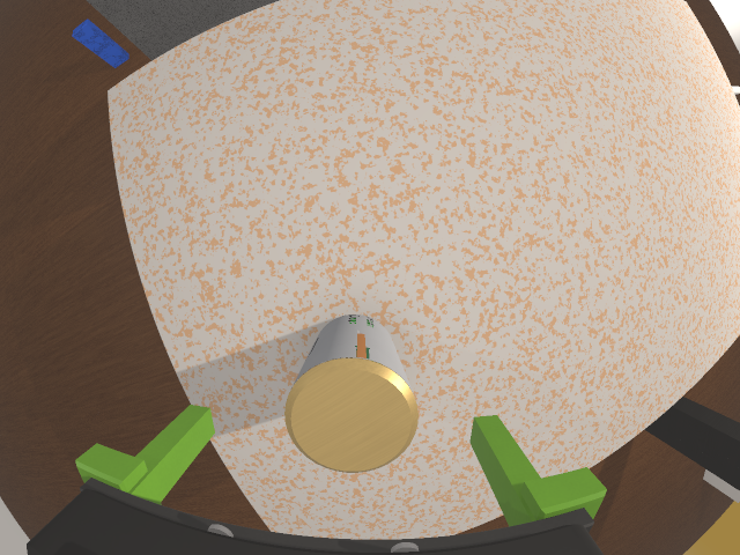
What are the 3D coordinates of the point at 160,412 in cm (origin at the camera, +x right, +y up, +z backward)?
(-95.6, -61.3, -118.7)

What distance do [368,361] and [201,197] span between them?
0.21m

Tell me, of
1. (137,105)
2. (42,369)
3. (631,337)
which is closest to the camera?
(137,105)

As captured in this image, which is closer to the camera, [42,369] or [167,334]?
[167,334]

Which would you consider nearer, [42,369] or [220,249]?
[220,249]

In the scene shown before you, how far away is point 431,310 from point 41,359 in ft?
7.13

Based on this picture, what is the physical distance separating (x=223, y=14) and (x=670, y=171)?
0.67m

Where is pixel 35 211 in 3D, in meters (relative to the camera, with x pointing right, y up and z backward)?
(-1.846, 0.367, -1.093)

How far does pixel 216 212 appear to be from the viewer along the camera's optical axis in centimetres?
25.5

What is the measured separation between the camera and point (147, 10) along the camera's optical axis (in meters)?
0.27

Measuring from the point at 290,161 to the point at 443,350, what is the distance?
0.20 m

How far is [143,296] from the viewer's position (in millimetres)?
1152

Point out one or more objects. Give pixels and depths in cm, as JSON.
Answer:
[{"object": "can", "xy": [352, 399], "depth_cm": 14.4}]

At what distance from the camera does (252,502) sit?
27.4 cm

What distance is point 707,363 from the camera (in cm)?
28.7

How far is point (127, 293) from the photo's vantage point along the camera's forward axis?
3.766 feet

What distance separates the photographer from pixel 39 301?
44.39 inches

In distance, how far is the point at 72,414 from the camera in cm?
117.4
